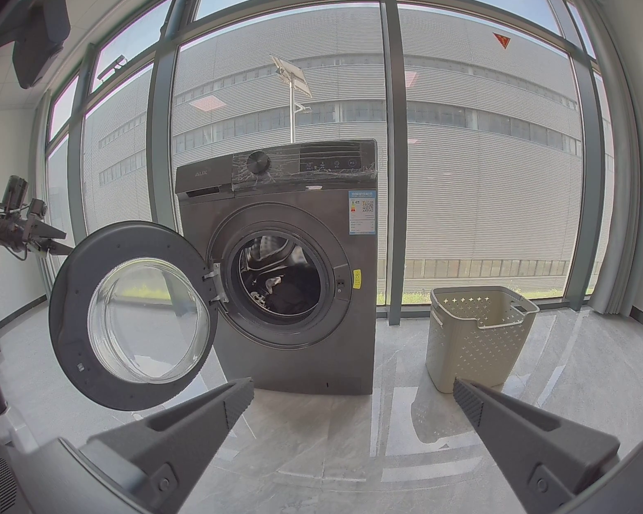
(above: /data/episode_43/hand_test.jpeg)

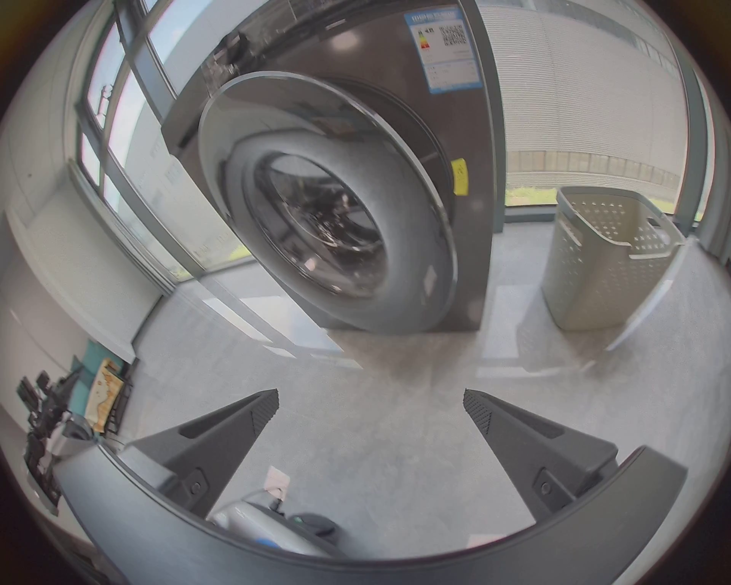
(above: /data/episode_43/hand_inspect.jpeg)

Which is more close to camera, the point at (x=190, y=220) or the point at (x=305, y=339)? the point at (x=305, y=339)
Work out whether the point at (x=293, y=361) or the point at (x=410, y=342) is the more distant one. the point at (x=293, y=361)
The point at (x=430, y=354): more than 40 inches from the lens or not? no
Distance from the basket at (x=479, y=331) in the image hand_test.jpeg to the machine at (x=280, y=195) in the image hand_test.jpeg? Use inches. about 27.7 inches
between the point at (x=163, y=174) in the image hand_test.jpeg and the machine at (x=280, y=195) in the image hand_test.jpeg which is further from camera the point at (x=163, y=174) in the image hand_test.jpeg
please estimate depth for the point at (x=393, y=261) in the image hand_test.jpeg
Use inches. about 41.1 inches
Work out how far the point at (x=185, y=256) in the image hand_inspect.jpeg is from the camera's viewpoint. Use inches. about 70.4 inches
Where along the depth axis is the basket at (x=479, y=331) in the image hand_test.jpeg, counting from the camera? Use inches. about 20.7 inches
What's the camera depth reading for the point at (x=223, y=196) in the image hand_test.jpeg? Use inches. about 22.0 inches
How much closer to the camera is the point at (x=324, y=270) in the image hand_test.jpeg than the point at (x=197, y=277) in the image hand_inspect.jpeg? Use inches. 55.1 inches
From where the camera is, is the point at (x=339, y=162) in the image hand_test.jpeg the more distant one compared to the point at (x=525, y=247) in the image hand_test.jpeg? no
